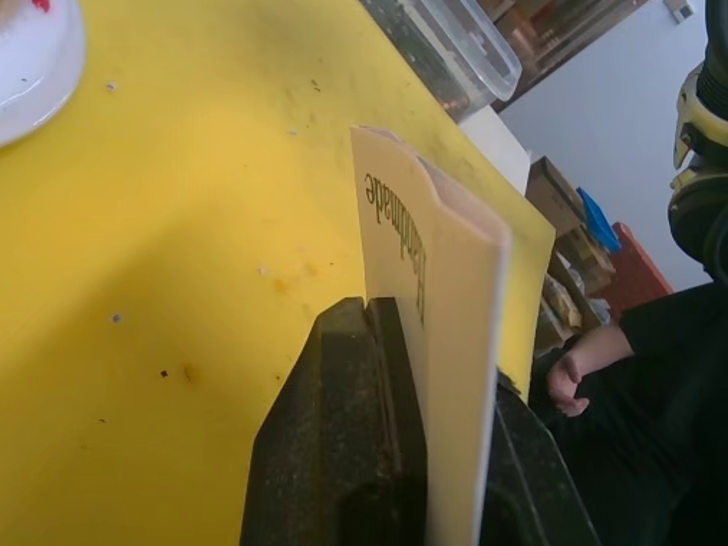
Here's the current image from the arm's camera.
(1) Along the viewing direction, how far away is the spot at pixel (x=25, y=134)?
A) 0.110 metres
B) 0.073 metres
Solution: A
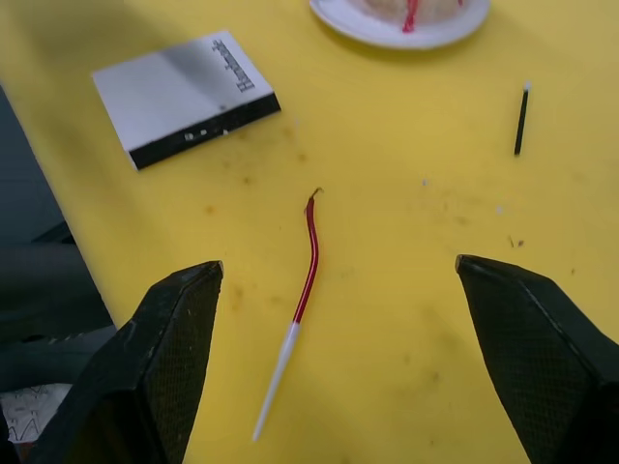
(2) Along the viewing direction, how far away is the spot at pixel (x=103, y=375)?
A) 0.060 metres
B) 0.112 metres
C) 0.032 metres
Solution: A
